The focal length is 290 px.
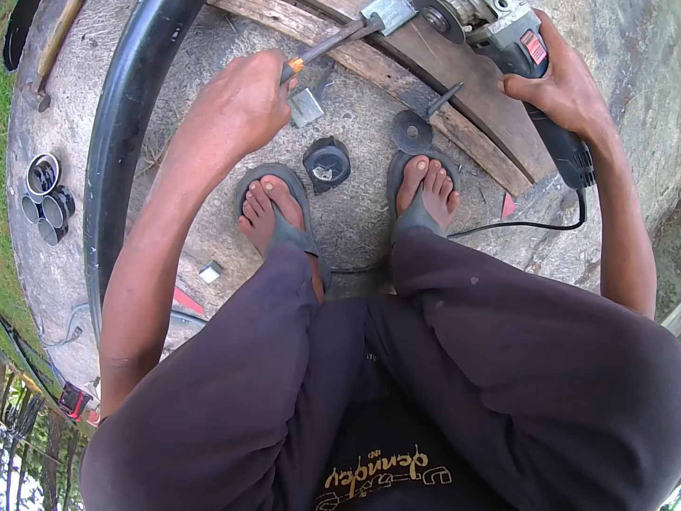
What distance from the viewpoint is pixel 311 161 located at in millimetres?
340

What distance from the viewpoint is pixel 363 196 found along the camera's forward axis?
413 mm

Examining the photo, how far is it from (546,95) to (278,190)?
0.326 metres

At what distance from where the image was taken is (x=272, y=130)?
0.670ft

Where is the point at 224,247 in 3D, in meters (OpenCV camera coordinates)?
(-0.194, -0.013, 0.455)

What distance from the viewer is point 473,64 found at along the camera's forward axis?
24.5 cm

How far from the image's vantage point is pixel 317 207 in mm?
422

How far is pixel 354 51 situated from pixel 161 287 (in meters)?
0.288

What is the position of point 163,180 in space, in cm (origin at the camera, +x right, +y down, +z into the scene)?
(-12.5, -5.3, 17.2)

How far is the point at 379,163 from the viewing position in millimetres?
382

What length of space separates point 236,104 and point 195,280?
41.0 centimetres

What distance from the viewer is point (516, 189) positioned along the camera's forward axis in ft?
1.139

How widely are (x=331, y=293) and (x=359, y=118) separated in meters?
0.303

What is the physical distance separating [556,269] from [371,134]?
0.501 meters

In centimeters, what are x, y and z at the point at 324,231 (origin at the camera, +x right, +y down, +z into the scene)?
(-2.5, -3.8, 44.8)

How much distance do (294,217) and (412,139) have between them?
0.184m

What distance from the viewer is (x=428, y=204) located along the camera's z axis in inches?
14.80

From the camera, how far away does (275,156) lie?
0.369 m
